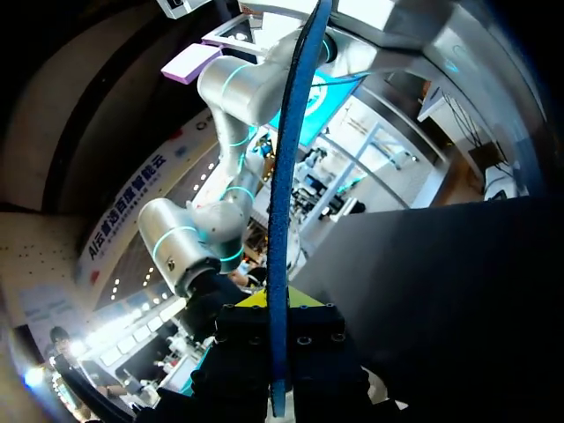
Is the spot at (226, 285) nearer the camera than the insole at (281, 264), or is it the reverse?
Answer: insole at (281, 264)
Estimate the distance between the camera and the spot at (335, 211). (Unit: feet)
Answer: 10.8
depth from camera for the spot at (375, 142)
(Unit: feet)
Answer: 8.5
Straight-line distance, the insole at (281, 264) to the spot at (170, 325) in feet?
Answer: 20.8
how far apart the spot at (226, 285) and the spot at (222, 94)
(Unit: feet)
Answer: 1.1
